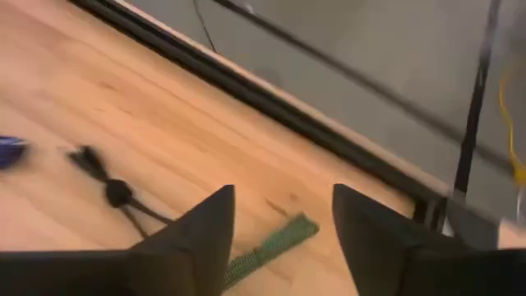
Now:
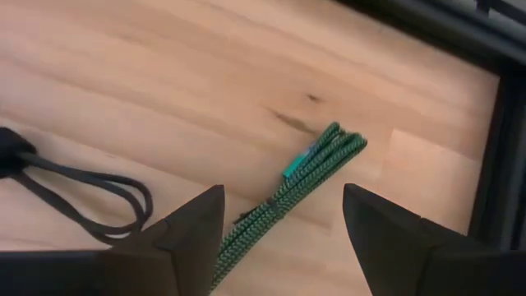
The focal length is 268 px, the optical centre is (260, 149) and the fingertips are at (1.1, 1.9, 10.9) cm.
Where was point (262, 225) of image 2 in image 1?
[248, 265]
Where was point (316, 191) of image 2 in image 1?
[285, 255]
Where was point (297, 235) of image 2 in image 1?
[268, 283]
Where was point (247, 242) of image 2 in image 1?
[237, 274]
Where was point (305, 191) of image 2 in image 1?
[277, 251]
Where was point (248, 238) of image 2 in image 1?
[238, 272]
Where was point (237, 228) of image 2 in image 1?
[233, 265]
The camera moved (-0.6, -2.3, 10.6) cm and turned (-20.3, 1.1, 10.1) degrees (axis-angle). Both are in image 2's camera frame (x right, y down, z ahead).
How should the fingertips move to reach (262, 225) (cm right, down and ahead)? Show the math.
Same point in image 1: (248, 265)
Lens distortion: small
Corrected for the turn = (248, 265) rotated by (20.3, -1.1, -10.1) degrees = (255, 165)
Parallax in y = 165 - 225 = -60 px
Pixels from centre = 165 - 149 = 16 px
Depth = (focal length * move down - pixels from centre * move ahead) / parallax = (268 * (-2.3) - 16 * 10.6) / (-60) = (-616.4 - 169.6) / (-60) = -786 / (-60) = 13.1 cm
Right of the camera = (x - centre x) * depth / focal length = (262 - 260) * 13.1 / 268 = 0.1 cm
Down from the camera = (y - centre y) * depth / focal length = (225 - 149) * 13.1 / 268 = 3.7 cm
Offset = (right, down, depth) - fingertips = (0.1, 3.7, 13.1) - (1.1, 1.9, 10.9) = (-1.0, 1.8, 2.2) cm
Between the fingers? no
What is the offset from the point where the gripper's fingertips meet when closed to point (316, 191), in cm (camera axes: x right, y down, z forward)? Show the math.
Same point in image 1: (285, 255)
Lens distortion: small
Corrected for the turn = (285, 255) rotated by (20.3, -1.1, -10.1) degrees = (287, 150)
Parallax in y = 150 - 191 = -41 px
Pixels from centre = 150 - 149 = 1 px
Depth = (focal length * move down - pixels from centre * move ahead) / parallax = (268 * (-2.3) - 1 * 10.6) / (-41) = (-616.4 - 10.6) / (-41) = -627 / (-41) = 15.3 cm
Right of the camera = (x - centre x) * depth / focal length = (316 - 260) * 15.3 / 268 = 3.2 cm
Down from the camera = (y - centre y) * depth / focal length = (191 - 149) * 15.3 / 268 = 2.4 cm
Offset = (right, down, depth) - fingertips = (3.2, 2.4, 15.3) - (1.1, 1.9, 10.9) = (2.1, 0.5, 4.4) cm
Between the fingers? no
